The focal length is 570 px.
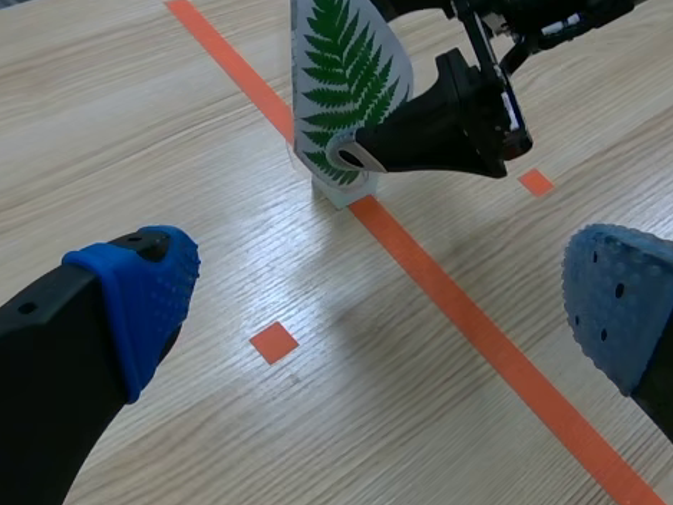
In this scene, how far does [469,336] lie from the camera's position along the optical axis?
0.323 meters

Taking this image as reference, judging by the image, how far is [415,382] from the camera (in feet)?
1.007

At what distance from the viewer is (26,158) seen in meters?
0.378

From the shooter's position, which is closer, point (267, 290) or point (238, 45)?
point (267, 290)

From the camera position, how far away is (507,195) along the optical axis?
1.245ft

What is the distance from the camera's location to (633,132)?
1.368ft

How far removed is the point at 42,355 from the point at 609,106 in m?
0.453

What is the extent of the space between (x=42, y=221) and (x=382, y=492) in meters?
0.258

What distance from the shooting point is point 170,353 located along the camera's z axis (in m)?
0.309

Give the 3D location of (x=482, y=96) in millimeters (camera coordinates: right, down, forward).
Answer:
(62, -66, 235)

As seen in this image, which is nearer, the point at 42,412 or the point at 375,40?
the point at 42,412

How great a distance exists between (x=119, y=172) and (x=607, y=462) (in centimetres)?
33.7

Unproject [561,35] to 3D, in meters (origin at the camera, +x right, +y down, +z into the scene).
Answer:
(0.100, -0.096, 0.244)

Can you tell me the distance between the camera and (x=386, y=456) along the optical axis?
0.286 m

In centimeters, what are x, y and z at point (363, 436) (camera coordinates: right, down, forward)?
(1.4, 9.4, 29.0)

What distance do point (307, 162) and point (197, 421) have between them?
15.4cm

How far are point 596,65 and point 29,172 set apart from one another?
1.447ft

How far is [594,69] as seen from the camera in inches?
17.90

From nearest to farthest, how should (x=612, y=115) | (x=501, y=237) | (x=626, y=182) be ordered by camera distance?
(x=501, y=237) < (x=626, y=182) < (x=612, y=115)

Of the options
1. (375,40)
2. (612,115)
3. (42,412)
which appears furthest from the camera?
(612,115)

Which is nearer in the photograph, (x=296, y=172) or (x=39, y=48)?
(x=296, y=172)

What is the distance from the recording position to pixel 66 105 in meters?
0.406

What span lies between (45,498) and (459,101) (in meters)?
0.203
